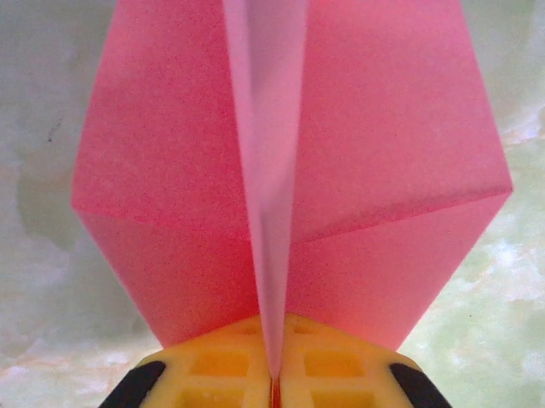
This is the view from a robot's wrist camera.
* **depth of the paper plane at (170,170) (metres):** 0.083
* **depth of point (71,62) (metres):** 0.078
* **depth of point (14,218) (metres):** 0.085
* **depth of point (438,341) (metres):** 0.114
* **depth of point (202,263) (metres):** 0.086
* **depth of point (395,223) (metres):** 0.090
* **distance camera to point (62,39) (metres):** 0.076
* **real distance the paper plane at (170,170) to point (438,341) (metres):** 0.104
